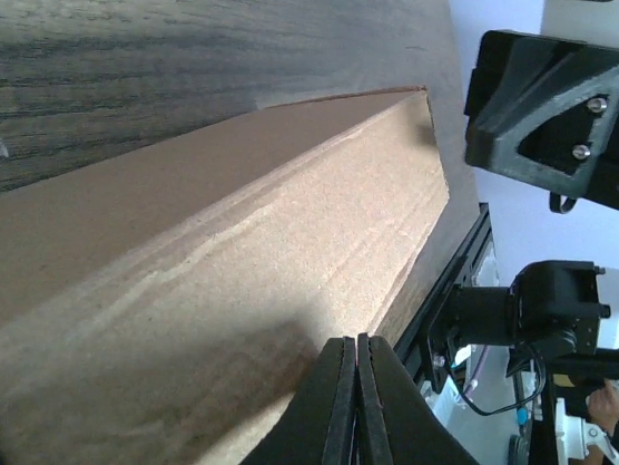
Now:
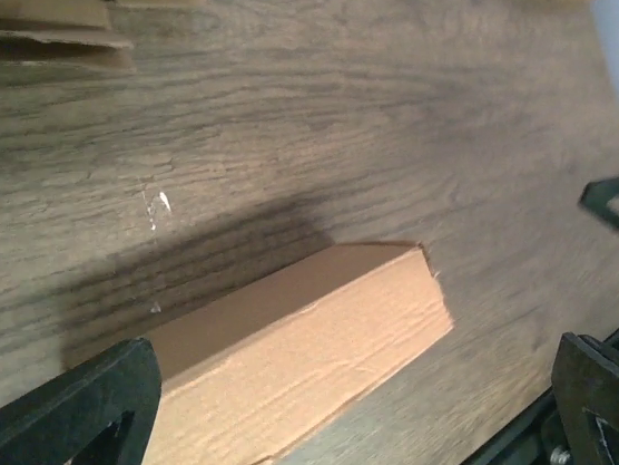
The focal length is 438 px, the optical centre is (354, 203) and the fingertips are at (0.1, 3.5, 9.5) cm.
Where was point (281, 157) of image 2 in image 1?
out of view
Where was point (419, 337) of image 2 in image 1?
[434, 202]
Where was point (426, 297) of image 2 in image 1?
[434, 155]
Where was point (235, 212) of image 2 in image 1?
[136, 20]
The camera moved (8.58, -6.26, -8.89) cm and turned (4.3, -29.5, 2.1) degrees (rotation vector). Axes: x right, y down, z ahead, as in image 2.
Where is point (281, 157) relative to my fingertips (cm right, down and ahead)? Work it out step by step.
In image 1: out of view, so can't triangulate
Depth by eye ≈ 31.0 cm
Right of the camera = (x − centre x) × depth ÷ focal length = (281 − 354) × 31.0 ÷ 438 = -5.2 cm
Down from the camera = (y − centre y) × depth ÷ focal length = (157 − 203) × 31.0 ÷ 438 = -3.3 cm
From the fingertips = (right, down, depth) − fingertips = (-5.2, -3.3, 31.0) − (0.1, 3.5, 9.5) = (-5.3, -6.8, 21.5) cm
Is that point where the fingertips would close? no
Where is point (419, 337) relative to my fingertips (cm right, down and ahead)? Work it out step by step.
In image 1: (434, 202)
Lens distortion: small
Corrected for the turn = (434, 202) rotated by (-4.3, 29.5, -2.1) degrees = (721, 231)
Disparity in x = 721 − 419 = 302 px
Pixels from centre = 721 − 354 = 367 px
Depth = (focal length × move right − pixels from centre × move ahead) ÷ disparity = (438 × 8.58 − 367 × (-8.89)) ÷ 302 = (3758.04 − (-3262.63)) ÷ 302 = 7020.67 ÷ 302 = 23.2 cm
Right of the camera = (x − centre x) × depth ÷ focal length = (419 − 354) × 23.2 ÷ 438 = 3.4 cm
Down from the camera = (y − centre y) × depth ÷ focal length = (337 − 203) × 23.2 ÷ 438 = 7.1 cm
From the fingertips = (right, down, depth) − fingertips = (3.4, 7.1, 23.2) − (0.1, 3.5, 9.5) = (3.3, 3.6, 13.7) cm
Is that point where the fingertips would close? no
